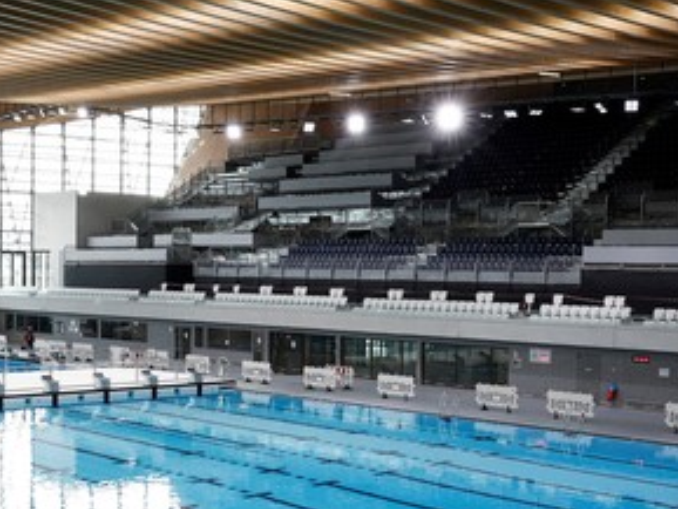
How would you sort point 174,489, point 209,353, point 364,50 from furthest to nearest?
point 209,353, point 364,50, point 174,489

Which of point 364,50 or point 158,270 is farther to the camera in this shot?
point 158,270

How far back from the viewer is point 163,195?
45.1 m

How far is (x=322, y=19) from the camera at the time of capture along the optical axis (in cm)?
1901

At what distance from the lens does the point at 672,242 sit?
2495 centimetres

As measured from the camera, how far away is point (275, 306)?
29.3 metres

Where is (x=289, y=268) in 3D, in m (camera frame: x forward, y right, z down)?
(33.64, -1.62, 0.50)

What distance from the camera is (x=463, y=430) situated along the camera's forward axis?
20.7m

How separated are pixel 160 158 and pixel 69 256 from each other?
7.61 metres

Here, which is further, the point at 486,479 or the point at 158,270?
the point at 158,270

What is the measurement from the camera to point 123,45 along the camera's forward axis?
2180 centimetres

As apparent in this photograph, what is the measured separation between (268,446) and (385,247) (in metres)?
14.5

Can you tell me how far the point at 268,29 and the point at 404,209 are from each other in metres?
14.6

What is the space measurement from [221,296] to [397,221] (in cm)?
626

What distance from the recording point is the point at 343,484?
612 inches

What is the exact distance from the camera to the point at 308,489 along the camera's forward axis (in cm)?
1517

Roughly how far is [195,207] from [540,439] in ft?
79.3

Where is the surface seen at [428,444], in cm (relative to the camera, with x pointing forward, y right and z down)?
(1908, 165, 354)

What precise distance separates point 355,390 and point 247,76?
8.33 m

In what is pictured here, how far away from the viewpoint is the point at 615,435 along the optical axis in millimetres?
20038

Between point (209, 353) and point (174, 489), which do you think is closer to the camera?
point (174, 489)

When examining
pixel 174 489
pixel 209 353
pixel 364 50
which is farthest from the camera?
pixel 209 353

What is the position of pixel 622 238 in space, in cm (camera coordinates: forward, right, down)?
(2592, 689, -34)
